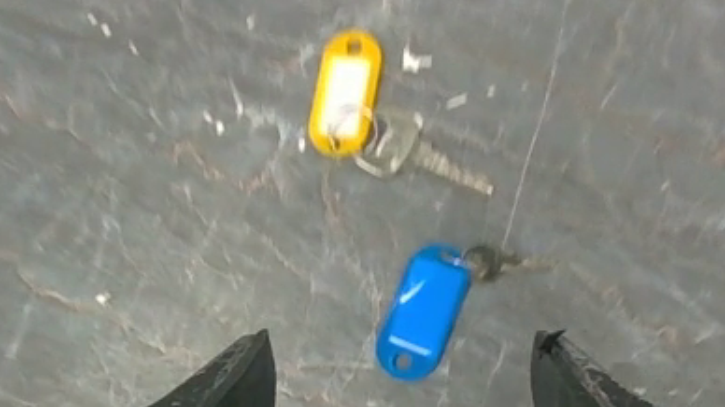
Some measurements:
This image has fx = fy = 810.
What's the real length of the blue key, longest dimension? I need it in cm. 4.8cm
open gripper how much for the blue key? I need it in cm. 2.2cm
Estimate the camera's range to the blue key. I need it in cm. 27.7cm
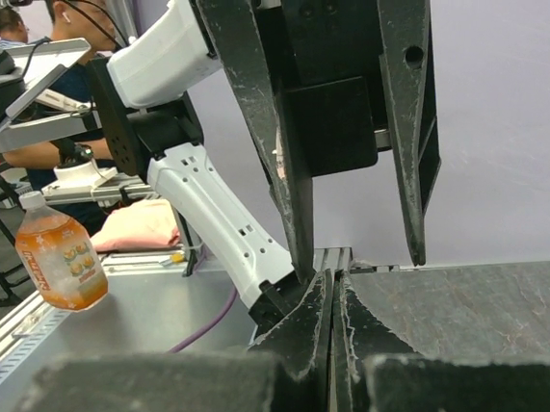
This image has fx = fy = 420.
What's the real length of the orange bottle, longest dimension? I need it in cm. 20.0cm
Estimate the camera's range to the orange bottle. I need it in cm. 63.3cm
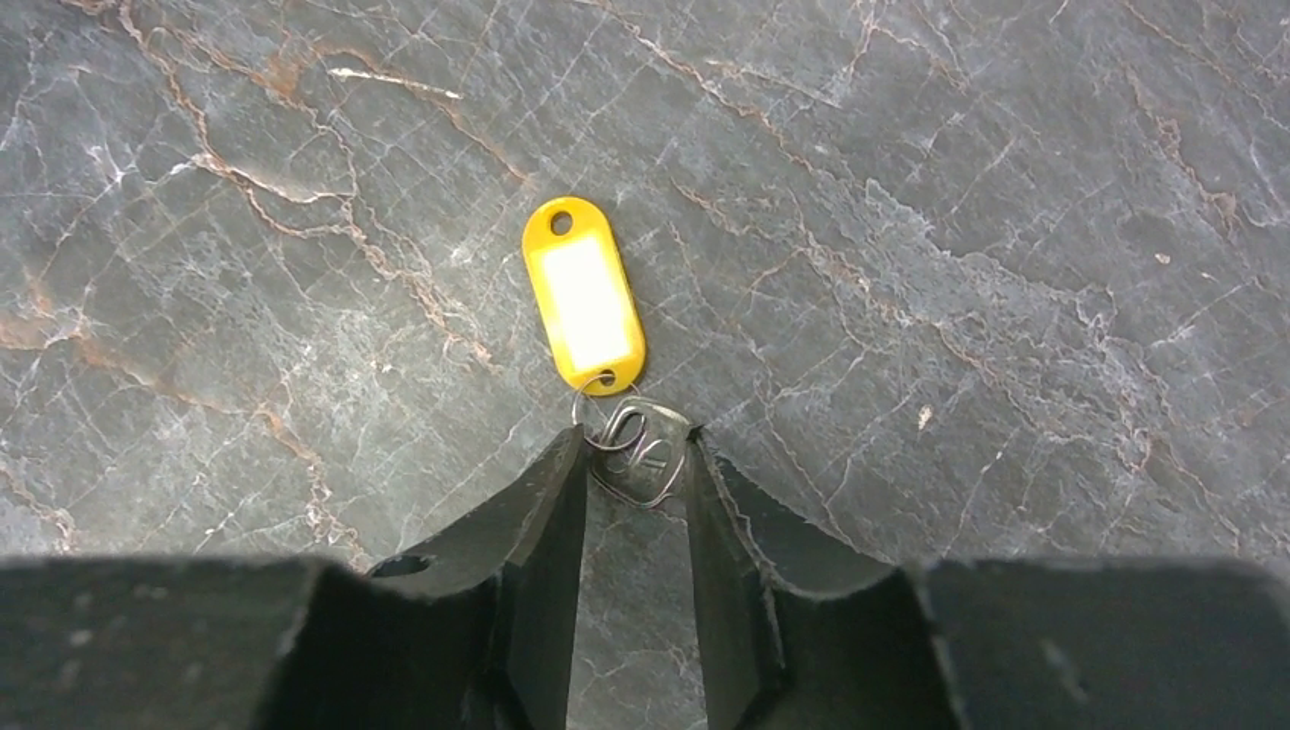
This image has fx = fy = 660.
What's the real length of the yellow tag, longest dimension? I need it in cm. 4.8cm
Estimate the camera's range to the yellow tag. I need it in cm. 15.4cm
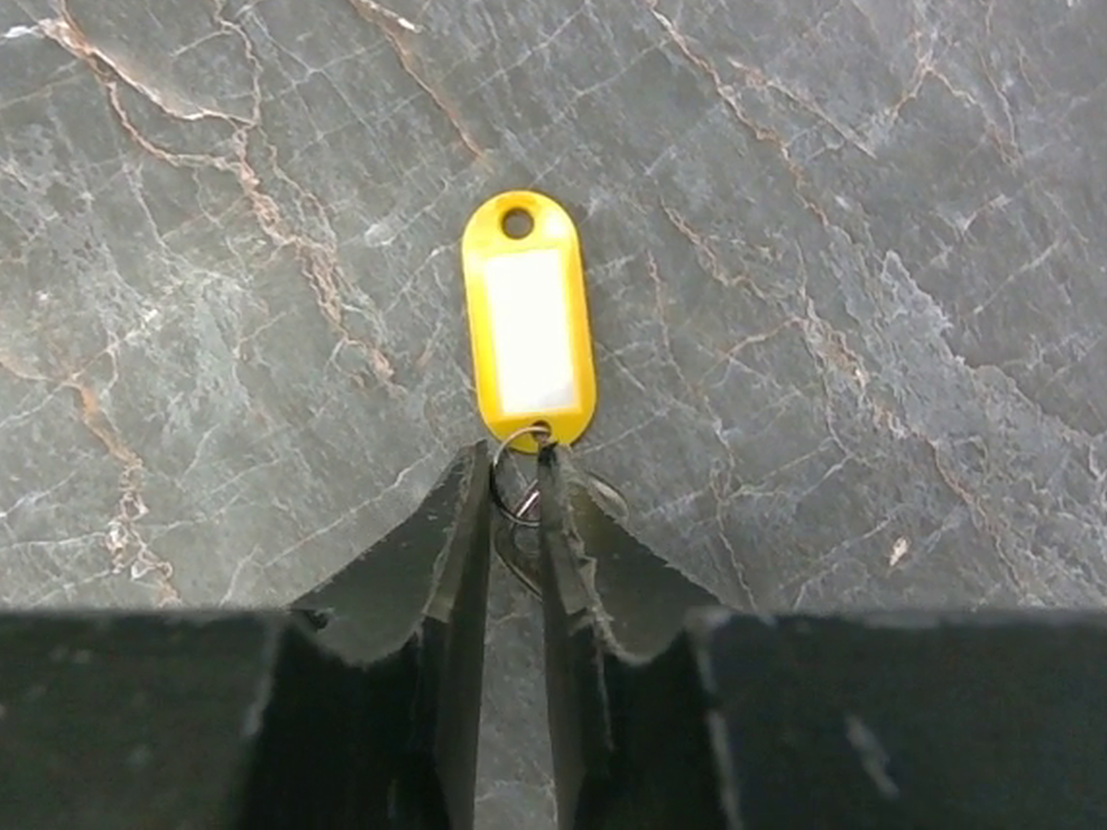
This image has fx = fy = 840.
Estimate the camera's range to the yellow tag. I need it in cm. 15.2cm
